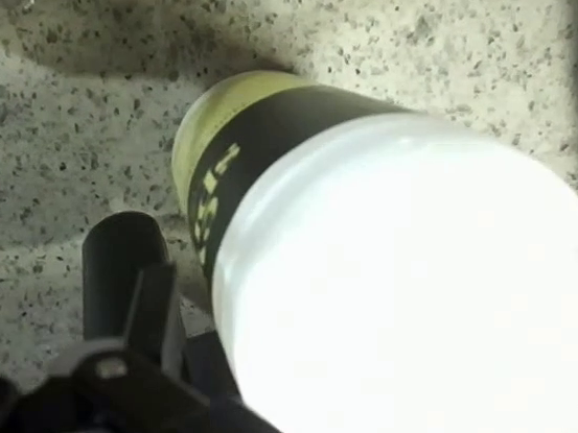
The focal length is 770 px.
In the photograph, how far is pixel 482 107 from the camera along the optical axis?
377mm

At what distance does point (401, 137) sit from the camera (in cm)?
16.2

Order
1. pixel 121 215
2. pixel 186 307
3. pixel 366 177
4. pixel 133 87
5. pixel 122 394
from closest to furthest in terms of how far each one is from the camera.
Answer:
pixel 122 394 → pixel 366 177 → pixel 121 215 → pixel 133 87 → pixel 186 307

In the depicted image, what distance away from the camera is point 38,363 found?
36.1cm

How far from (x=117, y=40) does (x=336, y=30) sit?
0.326ft

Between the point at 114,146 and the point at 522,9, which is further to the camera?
the point at 522,9

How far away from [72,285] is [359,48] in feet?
0.571

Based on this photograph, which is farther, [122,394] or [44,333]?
[44,333]

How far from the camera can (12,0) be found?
322 mm

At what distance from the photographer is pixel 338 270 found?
155 millimetres

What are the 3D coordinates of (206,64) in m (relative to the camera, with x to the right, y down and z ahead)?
(-0.038, -0.069, 0.346)

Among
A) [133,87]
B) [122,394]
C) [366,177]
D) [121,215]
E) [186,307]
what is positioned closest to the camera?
[122,394]

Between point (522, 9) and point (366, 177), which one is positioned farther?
point (522, 9)

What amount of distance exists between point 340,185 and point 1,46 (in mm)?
229

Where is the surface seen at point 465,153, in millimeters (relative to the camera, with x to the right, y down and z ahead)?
(36, -13, 159)

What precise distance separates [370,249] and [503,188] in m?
0.031

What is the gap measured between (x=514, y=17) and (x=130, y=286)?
0.751ft

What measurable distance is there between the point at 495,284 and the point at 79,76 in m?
0.234

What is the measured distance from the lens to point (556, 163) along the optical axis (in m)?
0.392

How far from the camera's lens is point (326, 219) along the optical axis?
0.154 meters

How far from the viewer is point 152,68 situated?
0.341 metres

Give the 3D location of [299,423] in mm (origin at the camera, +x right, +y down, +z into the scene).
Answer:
(2, 43, 157)

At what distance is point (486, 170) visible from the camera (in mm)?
159
